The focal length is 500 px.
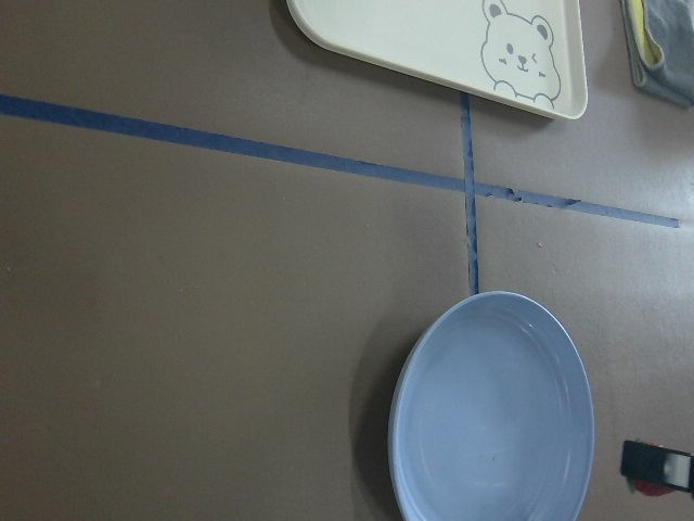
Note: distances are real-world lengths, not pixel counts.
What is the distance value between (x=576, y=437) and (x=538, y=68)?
0.32 meters

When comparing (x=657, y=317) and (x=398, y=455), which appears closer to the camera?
(x=398, y=455)

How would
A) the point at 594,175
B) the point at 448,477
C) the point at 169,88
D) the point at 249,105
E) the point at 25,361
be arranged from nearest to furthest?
1. the point at 25,361
2. the point at 169,88
3. the point at 249,105
4. the point at 448,477
5. the point at 594,175

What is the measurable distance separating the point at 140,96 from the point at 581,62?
0.41m

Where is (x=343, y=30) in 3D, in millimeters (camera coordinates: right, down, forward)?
(-3, -162, 351)

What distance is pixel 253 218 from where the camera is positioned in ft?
1.00

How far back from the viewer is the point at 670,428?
50.8 cm

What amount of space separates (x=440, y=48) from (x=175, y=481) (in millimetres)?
354

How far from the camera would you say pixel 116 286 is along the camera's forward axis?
260 millimetres

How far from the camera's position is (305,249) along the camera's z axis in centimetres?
32.0

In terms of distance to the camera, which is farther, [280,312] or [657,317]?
[657,317]

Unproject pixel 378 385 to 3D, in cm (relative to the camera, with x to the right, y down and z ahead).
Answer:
(2.1, 8.1, 33.6)

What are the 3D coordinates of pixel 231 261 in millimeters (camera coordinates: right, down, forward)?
(-67, -1, 293)

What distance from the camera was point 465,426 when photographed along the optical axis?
36.4 centimetres

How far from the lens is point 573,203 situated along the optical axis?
1.536 feet

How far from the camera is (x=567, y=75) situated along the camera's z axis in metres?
0.48

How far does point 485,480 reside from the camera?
0.37m

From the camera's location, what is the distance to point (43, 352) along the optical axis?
241 millimetres

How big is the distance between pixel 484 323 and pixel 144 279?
241 mm

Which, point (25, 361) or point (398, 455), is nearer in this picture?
point (25, 361)

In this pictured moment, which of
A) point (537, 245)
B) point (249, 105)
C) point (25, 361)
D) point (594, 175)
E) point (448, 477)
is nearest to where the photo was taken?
point (25, 361)

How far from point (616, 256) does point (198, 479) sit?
1.404 feet
